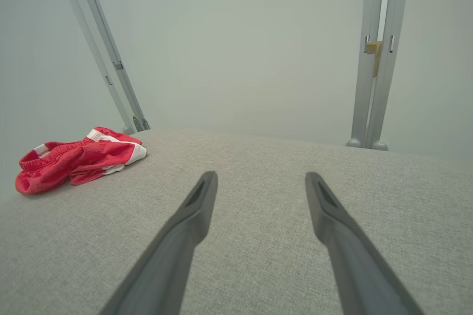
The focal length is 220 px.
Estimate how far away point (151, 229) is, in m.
0.248
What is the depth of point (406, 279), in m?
0.165
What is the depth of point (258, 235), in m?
0.219
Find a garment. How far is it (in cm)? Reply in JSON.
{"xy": [77, 157], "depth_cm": 35.0}
